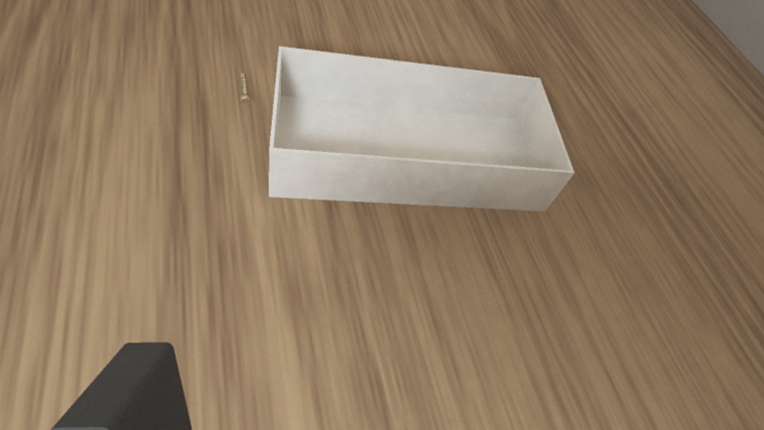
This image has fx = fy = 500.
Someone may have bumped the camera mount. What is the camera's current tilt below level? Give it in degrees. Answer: 54
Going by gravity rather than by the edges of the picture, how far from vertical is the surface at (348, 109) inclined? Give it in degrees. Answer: 90
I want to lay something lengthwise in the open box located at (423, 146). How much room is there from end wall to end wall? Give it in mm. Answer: 202
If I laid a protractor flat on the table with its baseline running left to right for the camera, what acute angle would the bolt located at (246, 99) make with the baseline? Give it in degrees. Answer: 76
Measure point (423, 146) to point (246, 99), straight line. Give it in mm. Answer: 140
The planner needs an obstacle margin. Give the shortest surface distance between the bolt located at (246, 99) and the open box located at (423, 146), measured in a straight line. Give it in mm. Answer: 19
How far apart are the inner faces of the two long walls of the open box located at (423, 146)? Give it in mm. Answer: 95
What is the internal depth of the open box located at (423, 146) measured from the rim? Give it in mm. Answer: 46
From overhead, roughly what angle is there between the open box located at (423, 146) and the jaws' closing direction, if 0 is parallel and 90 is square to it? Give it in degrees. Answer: 5
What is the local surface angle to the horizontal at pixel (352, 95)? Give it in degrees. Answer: 90
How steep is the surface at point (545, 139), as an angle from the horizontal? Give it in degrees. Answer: 90
